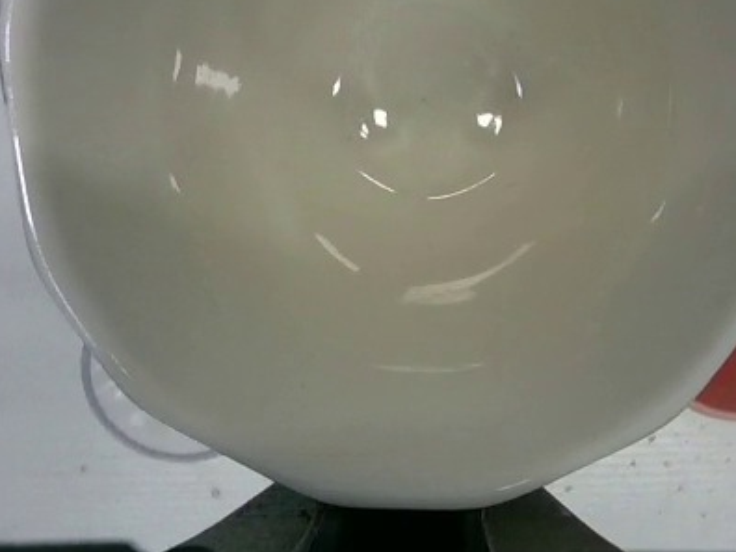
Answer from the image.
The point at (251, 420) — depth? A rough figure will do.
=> Roughly 9 centimeters.
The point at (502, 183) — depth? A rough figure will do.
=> Roughly 12 centimeters.
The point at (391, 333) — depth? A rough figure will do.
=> Roughly 11 centimeters.
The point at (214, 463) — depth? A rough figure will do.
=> Roughly 35 centimeters.
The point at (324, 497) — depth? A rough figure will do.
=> Roughly 9 centimeters.
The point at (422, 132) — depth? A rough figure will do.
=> Roughly 12 centimeters.
